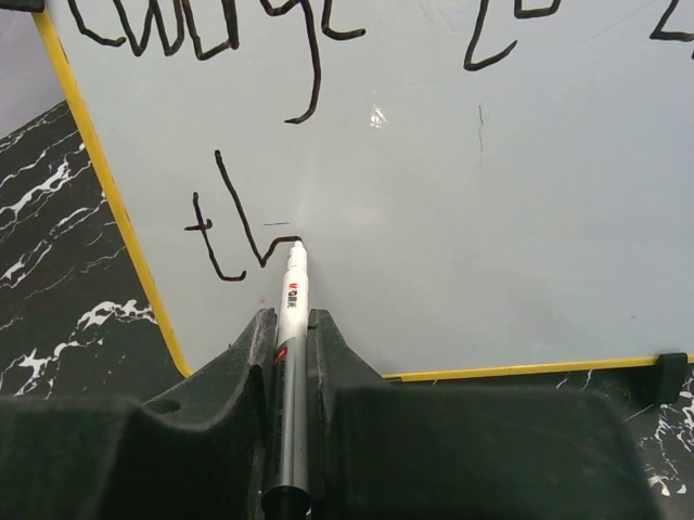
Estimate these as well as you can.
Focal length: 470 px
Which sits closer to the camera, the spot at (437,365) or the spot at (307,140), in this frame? the spot at (307,140)
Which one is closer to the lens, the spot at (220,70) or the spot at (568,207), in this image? the spot at (220,70)
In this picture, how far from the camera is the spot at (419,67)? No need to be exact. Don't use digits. seventeen centimetres
